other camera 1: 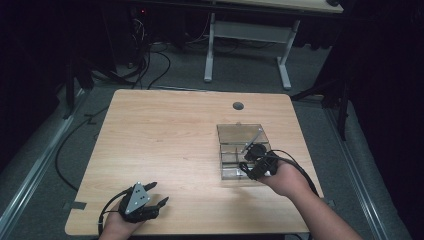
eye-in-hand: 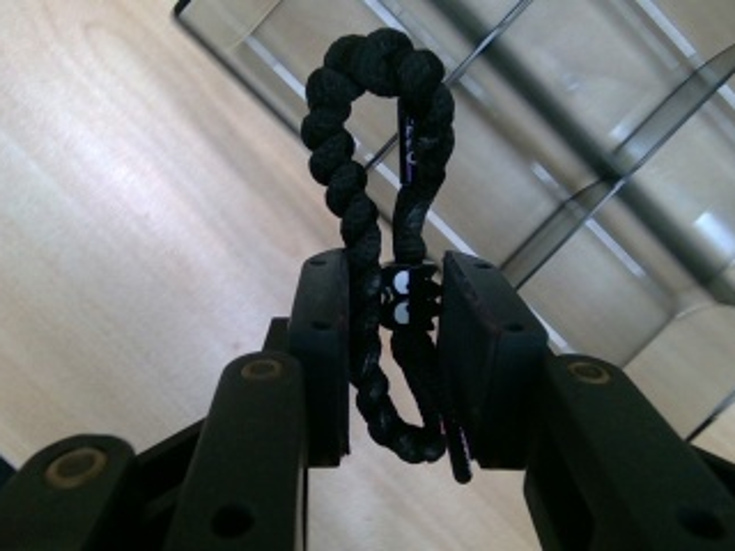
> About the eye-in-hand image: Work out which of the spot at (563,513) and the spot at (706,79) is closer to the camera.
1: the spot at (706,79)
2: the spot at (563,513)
2: the spot at (563,513)
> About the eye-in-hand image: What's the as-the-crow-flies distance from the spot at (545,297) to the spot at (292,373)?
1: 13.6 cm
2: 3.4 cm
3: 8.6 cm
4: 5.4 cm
1: 13.6 cm
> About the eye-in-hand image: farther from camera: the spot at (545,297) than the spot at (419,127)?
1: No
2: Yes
2: Yes
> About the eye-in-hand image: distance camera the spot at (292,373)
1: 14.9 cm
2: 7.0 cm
2: 7.0 cm
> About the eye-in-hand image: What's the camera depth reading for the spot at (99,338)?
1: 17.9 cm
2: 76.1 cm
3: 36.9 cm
1: 17.9 cm
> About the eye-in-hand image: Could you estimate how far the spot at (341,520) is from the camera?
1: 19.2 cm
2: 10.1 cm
1: 19.2 cm
